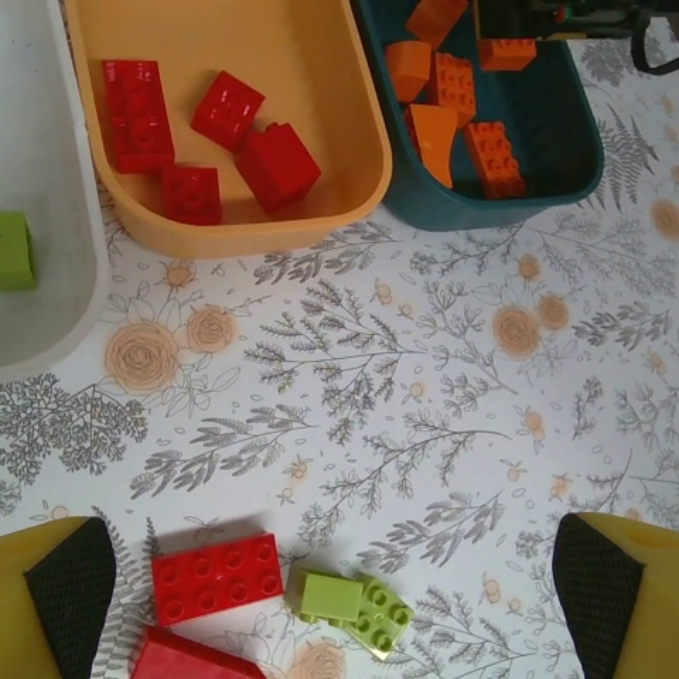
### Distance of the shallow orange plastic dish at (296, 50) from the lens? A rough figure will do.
~39 centimetres

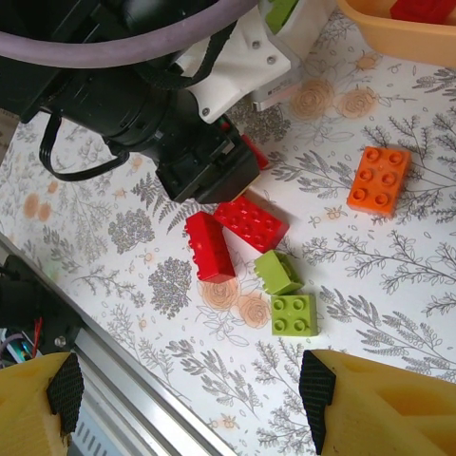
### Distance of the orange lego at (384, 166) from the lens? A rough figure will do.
~27 centimetres

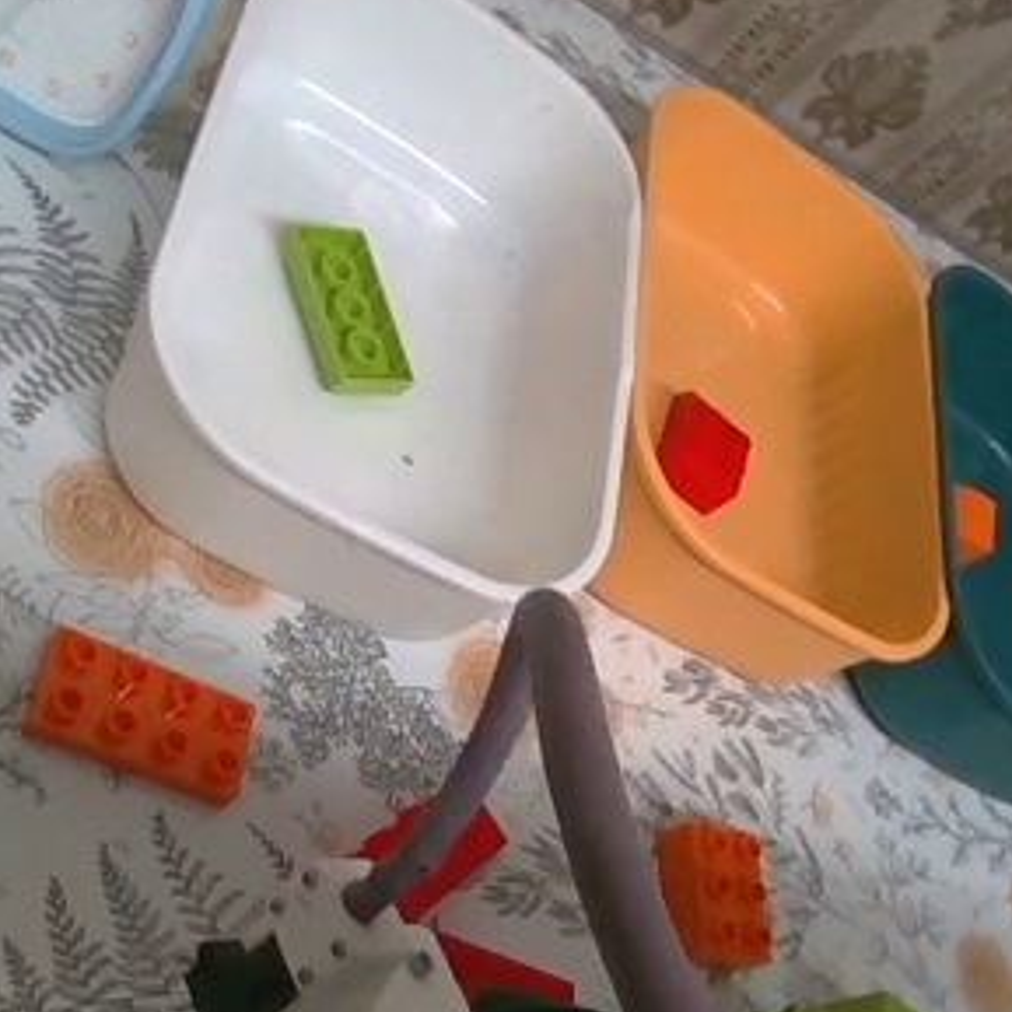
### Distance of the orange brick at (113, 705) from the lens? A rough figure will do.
~38 centimetres

